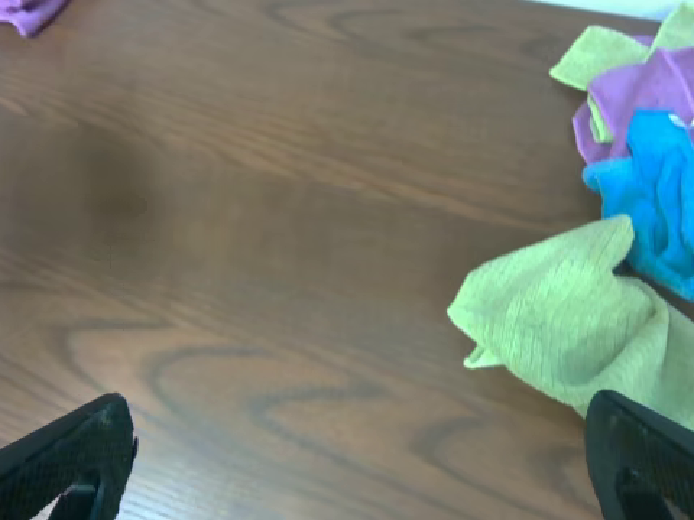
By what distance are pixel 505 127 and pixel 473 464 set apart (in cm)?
34.0

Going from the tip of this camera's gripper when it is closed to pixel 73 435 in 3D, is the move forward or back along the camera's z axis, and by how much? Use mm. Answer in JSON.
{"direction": "back", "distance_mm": 18}

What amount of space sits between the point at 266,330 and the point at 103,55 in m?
0.423

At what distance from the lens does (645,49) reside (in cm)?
50.5

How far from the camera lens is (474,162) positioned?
1.587 ft

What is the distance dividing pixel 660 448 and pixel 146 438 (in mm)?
387

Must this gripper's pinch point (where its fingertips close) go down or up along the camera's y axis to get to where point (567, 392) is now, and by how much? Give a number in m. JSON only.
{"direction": "down", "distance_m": 0.058}

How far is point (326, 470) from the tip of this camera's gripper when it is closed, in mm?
295

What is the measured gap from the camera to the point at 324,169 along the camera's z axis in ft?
1.596

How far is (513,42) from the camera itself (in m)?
0.560

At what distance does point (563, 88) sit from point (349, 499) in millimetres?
477

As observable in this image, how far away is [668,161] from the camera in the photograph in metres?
0.415

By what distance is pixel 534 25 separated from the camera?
0.572m

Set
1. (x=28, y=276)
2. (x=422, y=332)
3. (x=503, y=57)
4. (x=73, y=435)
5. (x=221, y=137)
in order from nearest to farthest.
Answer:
(x=73, y=435), (x=422, y=332), (x=28, y=276), (x=221, y=137), (x=503, y=57)

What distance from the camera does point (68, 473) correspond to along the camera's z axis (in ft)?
0.252

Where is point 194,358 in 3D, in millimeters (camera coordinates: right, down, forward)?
(-131, 85, 404)

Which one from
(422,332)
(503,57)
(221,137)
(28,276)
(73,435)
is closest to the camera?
(73,435)

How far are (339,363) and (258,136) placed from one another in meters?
0.264

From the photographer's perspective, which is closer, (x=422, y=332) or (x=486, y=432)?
(x=486, y=432)

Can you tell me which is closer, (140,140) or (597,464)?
(597,464)

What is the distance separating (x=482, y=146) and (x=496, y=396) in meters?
0.258

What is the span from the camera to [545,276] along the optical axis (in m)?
0.357

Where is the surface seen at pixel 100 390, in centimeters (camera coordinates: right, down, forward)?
(-20.8, 11.0, 39.6)

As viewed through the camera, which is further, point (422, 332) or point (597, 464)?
point (422, 332)

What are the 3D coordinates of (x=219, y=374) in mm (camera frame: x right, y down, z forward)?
(-108, 97, 397)

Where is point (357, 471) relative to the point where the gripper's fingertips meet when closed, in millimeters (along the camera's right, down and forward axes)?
(8, 128, 265)

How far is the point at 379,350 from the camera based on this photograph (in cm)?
40.1
